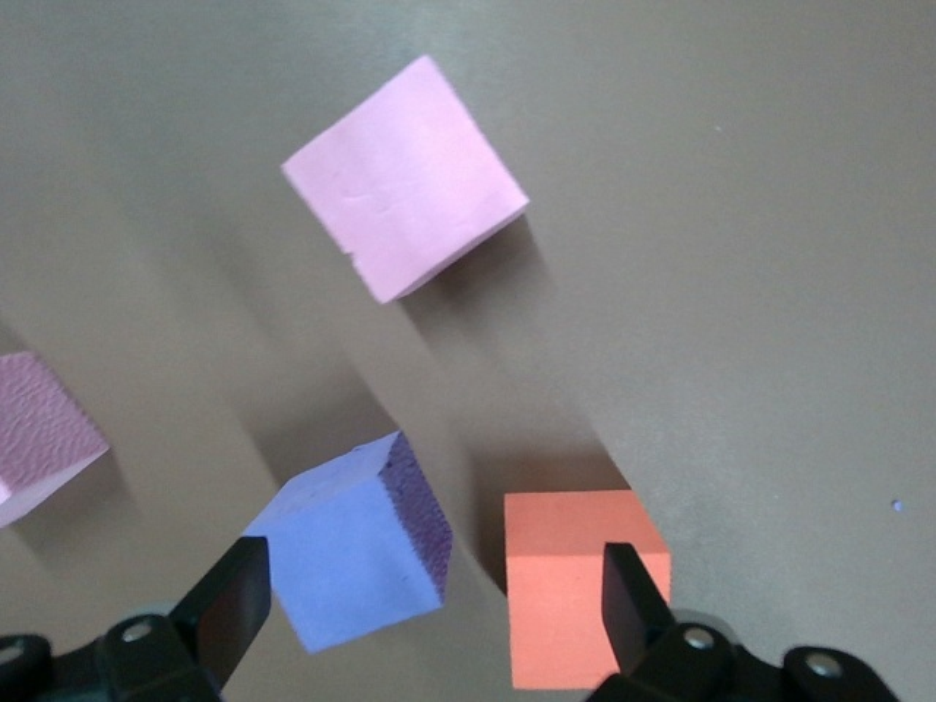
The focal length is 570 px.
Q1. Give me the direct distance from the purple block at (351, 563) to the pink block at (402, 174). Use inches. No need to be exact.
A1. Around 6 in

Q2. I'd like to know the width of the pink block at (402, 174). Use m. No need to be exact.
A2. Around 0.06 m

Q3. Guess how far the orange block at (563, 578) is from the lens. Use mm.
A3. Around 218 mm

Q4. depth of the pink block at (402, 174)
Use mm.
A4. Around 194 mm

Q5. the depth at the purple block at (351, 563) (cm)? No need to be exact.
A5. Around 22 cm

